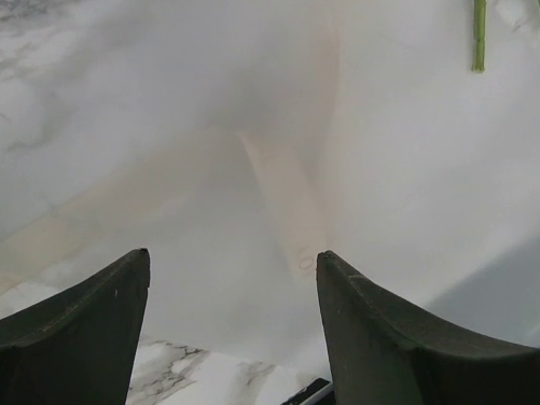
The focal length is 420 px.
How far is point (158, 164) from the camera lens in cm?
21.7

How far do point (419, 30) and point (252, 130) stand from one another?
0.10 metres

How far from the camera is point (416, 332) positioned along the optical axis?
0.08m

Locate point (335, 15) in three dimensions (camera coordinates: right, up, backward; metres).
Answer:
(0.033, 0.094, -0.213)

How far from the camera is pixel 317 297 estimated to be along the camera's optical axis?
28.5cm

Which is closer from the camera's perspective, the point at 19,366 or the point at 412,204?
the point at 19,366

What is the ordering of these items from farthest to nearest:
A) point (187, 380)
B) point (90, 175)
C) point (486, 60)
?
point (187, 380) > point (486, 60) > point (90, 175)

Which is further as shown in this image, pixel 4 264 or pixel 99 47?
pixel 4 264

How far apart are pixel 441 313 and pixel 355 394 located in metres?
0.26

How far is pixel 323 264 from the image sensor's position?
0.14m

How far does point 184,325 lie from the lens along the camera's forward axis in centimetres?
26.4

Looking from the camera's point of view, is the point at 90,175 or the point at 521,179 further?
the point at 521,179

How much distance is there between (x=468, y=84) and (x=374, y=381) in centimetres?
22.2

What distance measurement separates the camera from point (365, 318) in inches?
3.49

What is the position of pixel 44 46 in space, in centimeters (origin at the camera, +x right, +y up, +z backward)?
(-9.9, 6.9, -18.1)

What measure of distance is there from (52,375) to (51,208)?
0.15 meters

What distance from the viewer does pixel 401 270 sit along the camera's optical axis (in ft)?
0.98

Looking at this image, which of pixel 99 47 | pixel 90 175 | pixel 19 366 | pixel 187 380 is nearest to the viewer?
pixel 19 366

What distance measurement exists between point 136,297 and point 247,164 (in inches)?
4.60

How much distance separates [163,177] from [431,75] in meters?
0.16

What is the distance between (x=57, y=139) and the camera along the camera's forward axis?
19.7 cm

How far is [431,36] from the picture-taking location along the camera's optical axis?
0.766ft

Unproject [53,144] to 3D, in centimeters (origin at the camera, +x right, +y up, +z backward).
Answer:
(-10.4, 2.8, -19.8)
